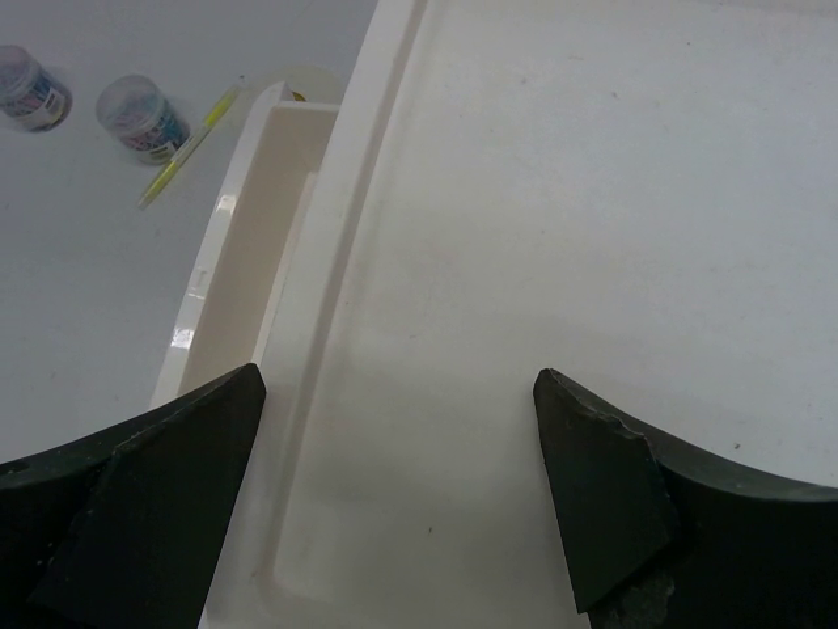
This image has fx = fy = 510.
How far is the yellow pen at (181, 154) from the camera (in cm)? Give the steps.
Actual size: about 15.2 cm
Opposite edges: (139, 207), (237, 87)
Size in pixels = sqrt((237 - 139)^2 + (207 - 87)^2) = 155 px
Distance from the camera = focal length * actual size / size in pixels = 510 * 15.2 / 155 = 50.0 cm
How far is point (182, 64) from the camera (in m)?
0.522
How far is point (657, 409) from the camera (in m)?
0.145
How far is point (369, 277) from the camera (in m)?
0.165
